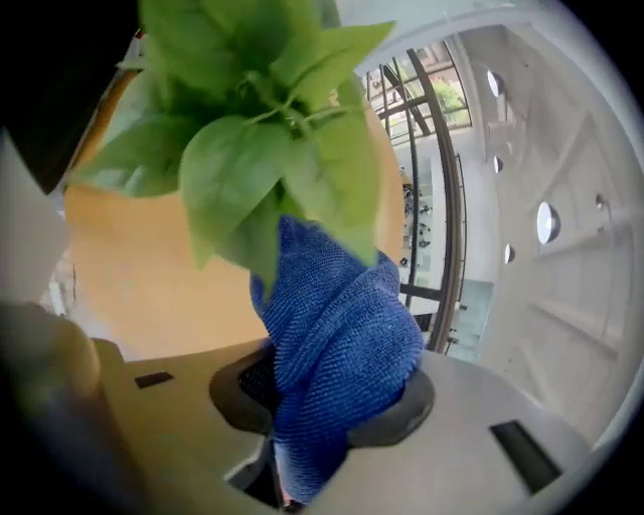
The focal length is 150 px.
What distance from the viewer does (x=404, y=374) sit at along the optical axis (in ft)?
0.161

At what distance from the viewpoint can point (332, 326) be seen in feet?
0.213

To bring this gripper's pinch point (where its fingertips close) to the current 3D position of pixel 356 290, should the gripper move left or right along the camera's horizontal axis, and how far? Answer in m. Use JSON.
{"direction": "right", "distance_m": 0.023}

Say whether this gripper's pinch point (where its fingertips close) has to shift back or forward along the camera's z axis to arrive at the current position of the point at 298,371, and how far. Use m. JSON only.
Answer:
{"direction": "back", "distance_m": 0.047}

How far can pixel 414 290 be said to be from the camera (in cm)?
69.8

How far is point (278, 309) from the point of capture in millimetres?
73

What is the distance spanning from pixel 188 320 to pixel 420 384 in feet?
1.008

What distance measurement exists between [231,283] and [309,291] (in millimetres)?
225

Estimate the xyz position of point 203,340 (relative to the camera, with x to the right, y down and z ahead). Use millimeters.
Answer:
(-212, 147, 207)

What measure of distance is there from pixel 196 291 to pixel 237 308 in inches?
3.06

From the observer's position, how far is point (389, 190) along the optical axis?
55.0 cm

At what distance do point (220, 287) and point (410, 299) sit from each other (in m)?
0.850

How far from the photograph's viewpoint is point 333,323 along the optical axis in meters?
0.065

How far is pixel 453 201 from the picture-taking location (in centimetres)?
56.3

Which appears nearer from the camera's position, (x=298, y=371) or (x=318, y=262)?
(x=298, y=371)

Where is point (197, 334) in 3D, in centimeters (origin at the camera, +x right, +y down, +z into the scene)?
(-21.8, 13.3, 20.1)

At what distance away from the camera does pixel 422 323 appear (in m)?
4.252

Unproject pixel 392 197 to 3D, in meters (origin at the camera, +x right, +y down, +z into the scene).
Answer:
(0.284, -0.248, 0.570)

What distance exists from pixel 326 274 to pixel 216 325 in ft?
0.868

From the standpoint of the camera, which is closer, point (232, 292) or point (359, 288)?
point (359, 288)

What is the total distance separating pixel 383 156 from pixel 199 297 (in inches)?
27.75

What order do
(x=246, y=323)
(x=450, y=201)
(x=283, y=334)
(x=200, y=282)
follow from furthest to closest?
(x=450, y=201), (x=246, y=323), (x=200, y=282), (x=283, y=334)

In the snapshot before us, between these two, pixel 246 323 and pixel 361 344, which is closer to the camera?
pixel 361 344

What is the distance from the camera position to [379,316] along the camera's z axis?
0.065 metres

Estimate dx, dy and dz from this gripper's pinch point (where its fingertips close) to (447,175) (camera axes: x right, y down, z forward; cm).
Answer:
(62.1, -46.3, 47.0)

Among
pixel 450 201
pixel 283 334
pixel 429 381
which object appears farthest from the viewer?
pixel 450 201

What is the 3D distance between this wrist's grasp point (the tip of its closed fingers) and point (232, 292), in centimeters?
20.2
